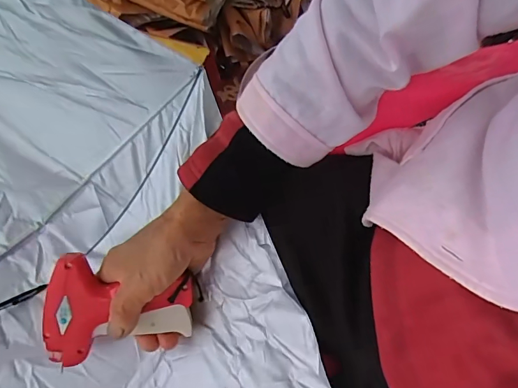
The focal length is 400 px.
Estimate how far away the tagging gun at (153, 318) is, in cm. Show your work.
Opposite edges: (44, 301), (194, 301)
Actual span ≈ 13.2 cm
Span in the image = 194 − 44 = 150 px
Depth = focal length × actual span / span in the image = 400 × 13.2 / 150 = 35.2 cm
